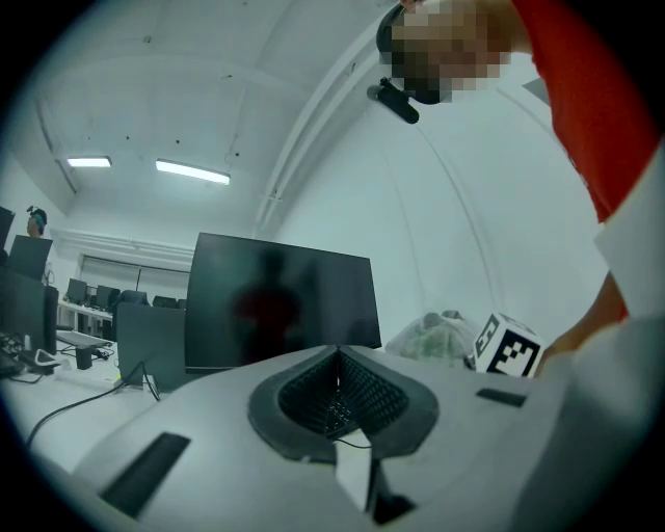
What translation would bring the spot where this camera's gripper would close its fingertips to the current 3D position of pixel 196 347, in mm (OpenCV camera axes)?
(-335, 145, 169)

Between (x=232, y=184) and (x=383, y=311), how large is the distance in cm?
346.0

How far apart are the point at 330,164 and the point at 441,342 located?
6.249ft

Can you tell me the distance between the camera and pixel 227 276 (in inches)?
14.60

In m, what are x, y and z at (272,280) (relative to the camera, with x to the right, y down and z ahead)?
(-0.175, 0.043, 0.436)

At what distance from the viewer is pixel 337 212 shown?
1.39 meters

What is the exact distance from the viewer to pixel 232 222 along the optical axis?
3.18 metres

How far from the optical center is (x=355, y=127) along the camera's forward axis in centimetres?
130.8

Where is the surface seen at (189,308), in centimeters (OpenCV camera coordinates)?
(-35.1, 10.5, 29.6)

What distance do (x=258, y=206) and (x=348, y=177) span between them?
2721 mm

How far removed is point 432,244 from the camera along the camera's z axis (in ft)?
2.12

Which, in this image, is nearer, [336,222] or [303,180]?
[336,222]

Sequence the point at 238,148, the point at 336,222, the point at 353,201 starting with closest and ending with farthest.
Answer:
the point at 353,201 < the point at 336,222 < the point at 238,148

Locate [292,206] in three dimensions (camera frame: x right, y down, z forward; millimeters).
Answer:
(-736, -1066, 2681)

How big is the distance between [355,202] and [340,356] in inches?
48.12

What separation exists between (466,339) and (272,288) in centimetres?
60.1

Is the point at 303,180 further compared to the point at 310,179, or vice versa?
the point at 303,180

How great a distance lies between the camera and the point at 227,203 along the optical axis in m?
2.94

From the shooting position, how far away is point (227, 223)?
310.0cm

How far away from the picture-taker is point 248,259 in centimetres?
41.7

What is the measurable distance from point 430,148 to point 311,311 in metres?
1.01

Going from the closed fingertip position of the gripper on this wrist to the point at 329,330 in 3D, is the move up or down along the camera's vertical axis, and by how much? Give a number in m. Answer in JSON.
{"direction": "down", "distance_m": 0.158}

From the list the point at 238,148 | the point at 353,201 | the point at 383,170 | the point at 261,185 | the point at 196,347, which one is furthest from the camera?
the point at 261,185

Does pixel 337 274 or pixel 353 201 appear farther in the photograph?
pixel 353 201

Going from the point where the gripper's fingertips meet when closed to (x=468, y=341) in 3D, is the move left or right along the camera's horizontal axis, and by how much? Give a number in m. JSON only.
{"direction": "right", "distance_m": 0.401}

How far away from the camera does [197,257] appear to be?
0.34 meters

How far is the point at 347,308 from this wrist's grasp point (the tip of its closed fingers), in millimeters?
441
